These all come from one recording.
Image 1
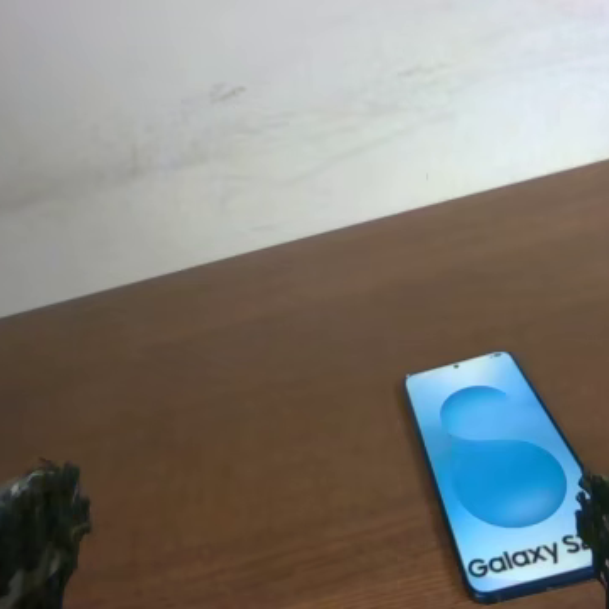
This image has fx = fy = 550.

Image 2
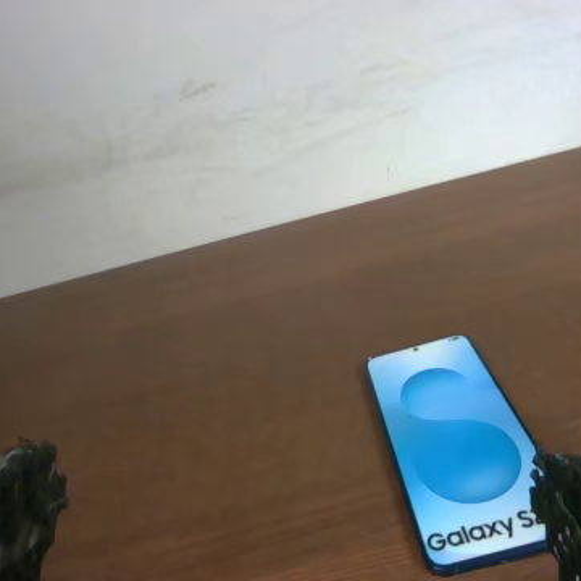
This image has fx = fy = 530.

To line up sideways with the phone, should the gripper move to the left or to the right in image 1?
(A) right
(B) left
A
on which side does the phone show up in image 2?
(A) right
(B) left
A
